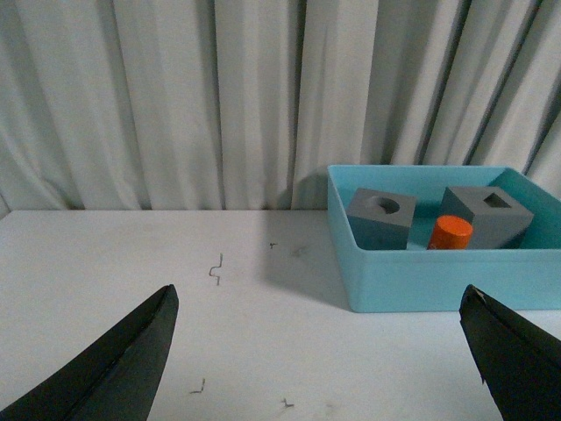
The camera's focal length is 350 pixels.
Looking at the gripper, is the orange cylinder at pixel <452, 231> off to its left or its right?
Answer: right
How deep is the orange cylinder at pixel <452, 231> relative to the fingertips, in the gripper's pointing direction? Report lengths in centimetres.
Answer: approximately 30.2 centimetres
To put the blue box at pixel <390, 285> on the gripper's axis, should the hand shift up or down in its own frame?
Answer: down
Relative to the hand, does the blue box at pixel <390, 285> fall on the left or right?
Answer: right
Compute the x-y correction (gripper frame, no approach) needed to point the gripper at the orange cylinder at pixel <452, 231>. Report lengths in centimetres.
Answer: right 21.5 centimetres, down 17.4 centimetres
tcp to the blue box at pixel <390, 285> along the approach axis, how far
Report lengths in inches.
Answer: approximately 9.1 inches
